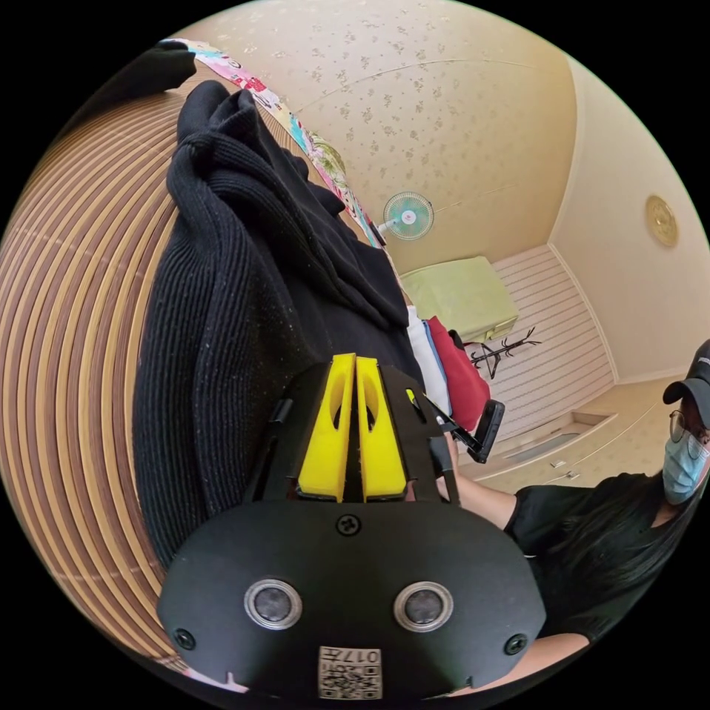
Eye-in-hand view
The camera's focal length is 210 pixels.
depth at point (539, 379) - 2.49 meters
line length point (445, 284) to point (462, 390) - 2.52 meters
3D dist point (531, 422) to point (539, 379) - 0.70 meters
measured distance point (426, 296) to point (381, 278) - 2.71 meters
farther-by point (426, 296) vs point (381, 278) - 2.43 meters
